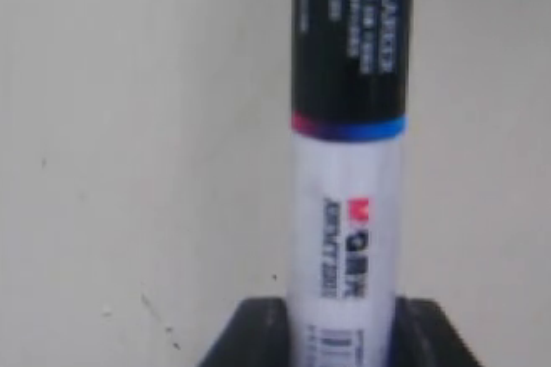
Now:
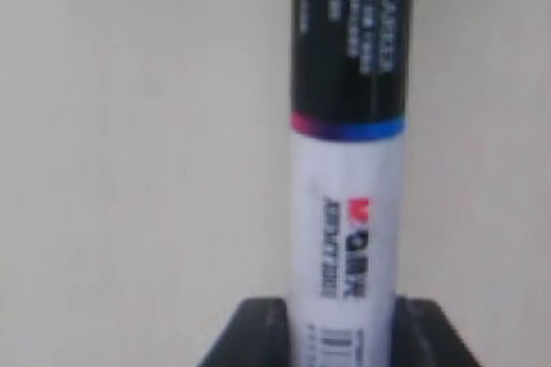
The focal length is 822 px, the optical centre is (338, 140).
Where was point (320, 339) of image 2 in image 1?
moved
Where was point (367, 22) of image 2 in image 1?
moved
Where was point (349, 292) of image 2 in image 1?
moved
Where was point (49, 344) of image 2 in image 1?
out of view
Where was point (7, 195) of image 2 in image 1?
out of view
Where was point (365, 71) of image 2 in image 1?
moved
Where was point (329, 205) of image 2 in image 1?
moved
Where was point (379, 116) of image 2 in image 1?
moved
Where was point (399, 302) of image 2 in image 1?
on the gripper
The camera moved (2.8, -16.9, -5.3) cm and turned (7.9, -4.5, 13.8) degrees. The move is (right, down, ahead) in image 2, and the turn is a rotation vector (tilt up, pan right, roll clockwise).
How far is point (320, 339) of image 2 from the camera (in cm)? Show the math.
Match in image 1: it moved, so can't triangulate
Depth by eye: about 10.0 cm
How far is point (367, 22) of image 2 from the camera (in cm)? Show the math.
Match in image 1: it moved, so can't triangulate
Depth by eye: about 8.9 cm
